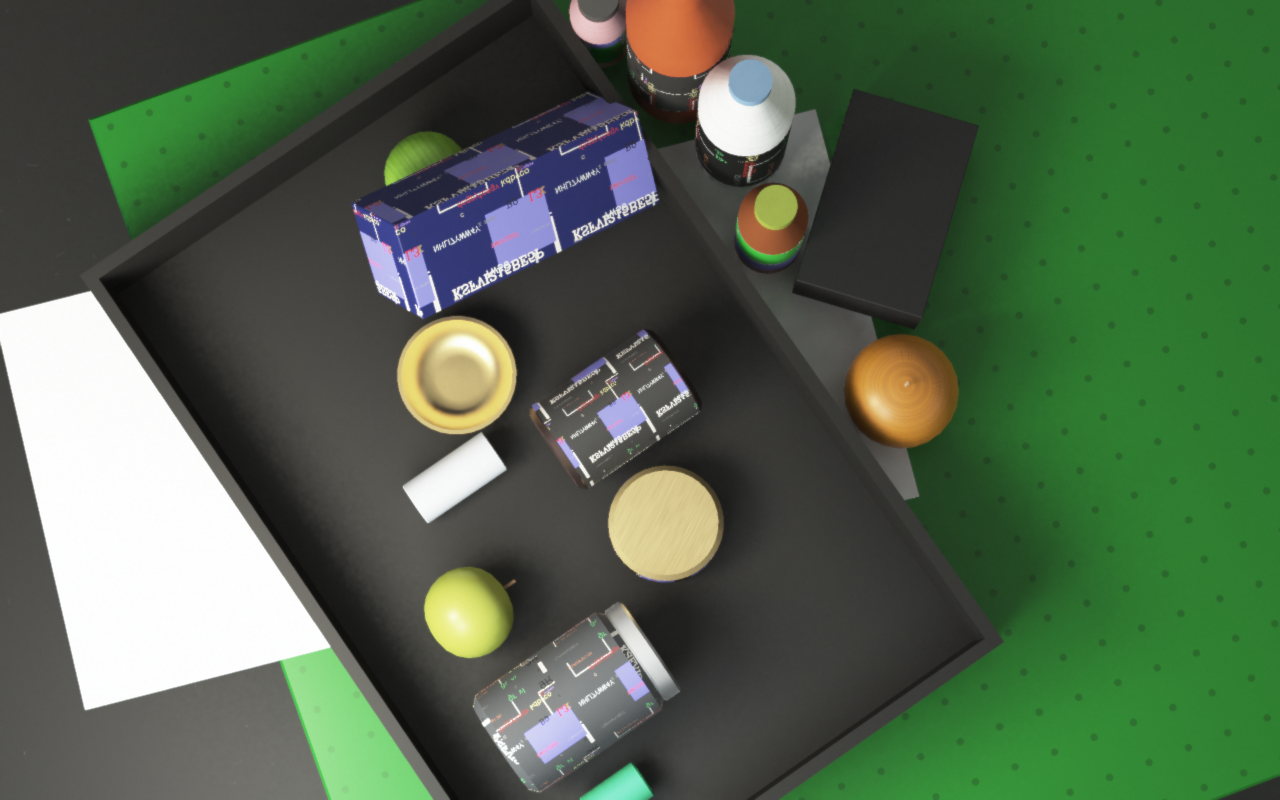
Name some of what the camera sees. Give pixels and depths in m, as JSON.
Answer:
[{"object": "bowl", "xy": [456, 375], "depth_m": 2.006}, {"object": "can", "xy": [665, 524], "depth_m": 1.962}]

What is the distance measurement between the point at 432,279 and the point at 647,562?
26.5cm

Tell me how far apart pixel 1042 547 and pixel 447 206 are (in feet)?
1.694

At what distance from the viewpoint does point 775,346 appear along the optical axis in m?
1.961

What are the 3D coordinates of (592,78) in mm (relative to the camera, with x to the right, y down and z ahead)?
(-35, -236, 1963)

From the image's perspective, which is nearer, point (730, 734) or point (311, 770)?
point (730, 734)

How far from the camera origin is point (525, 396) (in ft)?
6.589

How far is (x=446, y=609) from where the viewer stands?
192.7cm

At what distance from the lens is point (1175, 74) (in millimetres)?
2041

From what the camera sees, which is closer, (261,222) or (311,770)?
(261,222)

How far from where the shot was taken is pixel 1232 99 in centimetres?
203.8

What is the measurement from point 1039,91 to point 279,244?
59.1cm

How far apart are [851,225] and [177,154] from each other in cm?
51.7

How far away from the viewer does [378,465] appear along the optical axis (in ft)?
6.570

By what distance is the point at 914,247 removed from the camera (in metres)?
1.962

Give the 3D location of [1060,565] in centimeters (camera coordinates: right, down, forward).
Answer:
(31.5, 12.4, 199.7)

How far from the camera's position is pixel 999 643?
1914mm
